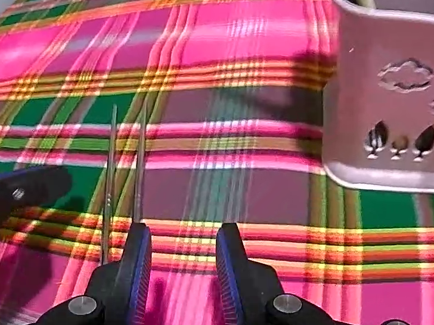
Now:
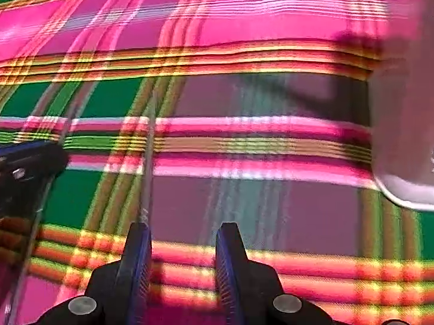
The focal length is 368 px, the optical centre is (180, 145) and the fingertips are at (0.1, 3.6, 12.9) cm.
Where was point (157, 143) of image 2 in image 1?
[147, 145]
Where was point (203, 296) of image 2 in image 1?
[186, 259]
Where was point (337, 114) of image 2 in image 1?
[294, 117]
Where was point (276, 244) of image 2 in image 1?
[241, 217]
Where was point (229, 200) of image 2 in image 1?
[204, 186]
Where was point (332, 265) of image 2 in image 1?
[286, 232]
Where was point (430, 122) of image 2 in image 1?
[356, 116]
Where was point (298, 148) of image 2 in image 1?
[260, 144]
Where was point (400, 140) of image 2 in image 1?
[339, 133]
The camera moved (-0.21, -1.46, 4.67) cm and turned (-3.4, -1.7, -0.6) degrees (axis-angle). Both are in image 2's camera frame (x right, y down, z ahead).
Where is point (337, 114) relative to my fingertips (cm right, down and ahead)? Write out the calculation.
Same point in image 1: (294, 117)
Lens distortion: too large to triangulate
Estimated depth ≈ 18.5 cm
Right of the camera ≈ 8.4 cm
Down from the camera ≈ -1.6 cm
From the fingertips = (right, down, depth) − fingertips = (8.4, -1.6, 18.5) − (0.1, 3.6, 12.9) = (8.3, -5.2, 5.6) cm
Would closing now pinch that exact spot? no
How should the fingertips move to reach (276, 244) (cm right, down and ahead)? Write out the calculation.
Same point in image 1: (241, 217)
Lens distortion: small
Corrected for the turn = (241, 217) rotated by (3.4, 1.7, 0.6) degrees = (251, 196)
Parallax in y = 196 − 244 = -48 px
Pixels from centre = 196 − 145 = 51 px
Depth = (focal length × move down − pixels from centre × move ahead) ÷ parallax = (368 × (-1.46) − 51 × 4.67) ÷ (-48) = (-537.28 − 238.17) ÷ (-48) = -775.45 ÷ (-48) = 16.2 cm
Right of the camera ≈ 4.4 cm
Down from the camera ≈ 4.6 cm
From the fingertips = (right, down, depth) − fingertips = (4.4, 4.6, 16.2) − (0.1, 3.6, 12.9) = (4.3, 1.0, 3.3) cm
Would closing now pinch that exact spot? no
